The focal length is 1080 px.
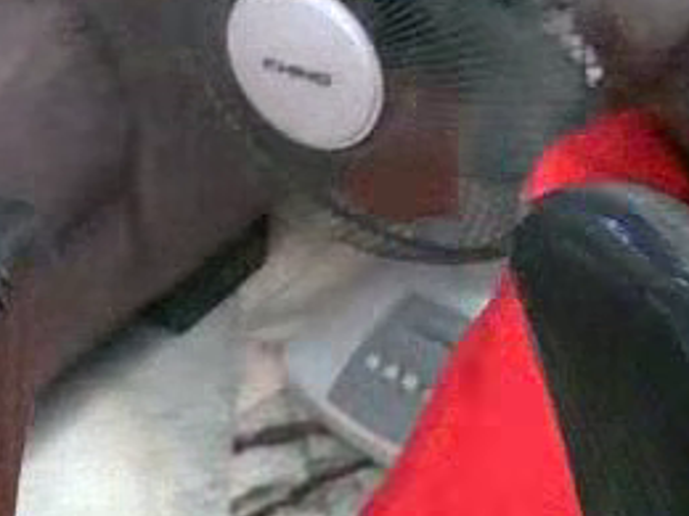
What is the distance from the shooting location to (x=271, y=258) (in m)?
1.028

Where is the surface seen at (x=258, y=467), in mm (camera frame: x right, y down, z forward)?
(-73, 167, 868)

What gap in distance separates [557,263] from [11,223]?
1.95 inches

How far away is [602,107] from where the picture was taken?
1.324 ft

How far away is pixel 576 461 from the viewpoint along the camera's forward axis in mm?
97

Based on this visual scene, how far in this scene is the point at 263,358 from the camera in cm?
94.1

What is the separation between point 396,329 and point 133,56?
32.3 centimetres

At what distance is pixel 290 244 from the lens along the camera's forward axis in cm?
103.5

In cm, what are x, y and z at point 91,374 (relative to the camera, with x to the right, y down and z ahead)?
(-22.9, 10.4, 93.9)

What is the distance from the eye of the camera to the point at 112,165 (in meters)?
0.758

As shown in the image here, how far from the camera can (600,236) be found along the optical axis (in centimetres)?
9.4

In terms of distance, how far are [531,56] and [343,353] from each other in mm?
408

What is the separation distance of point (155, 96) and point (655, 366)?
0.717m

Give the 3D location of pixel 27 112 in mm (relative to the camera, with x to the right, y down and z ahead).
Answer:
(-207, -95, 665)

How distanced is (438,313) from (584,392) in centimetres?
81.4

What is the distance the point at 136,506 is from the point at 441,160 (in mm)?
433

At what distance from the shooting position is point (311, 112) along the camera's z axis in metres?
0.580

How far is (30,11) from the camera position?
2.166 ft
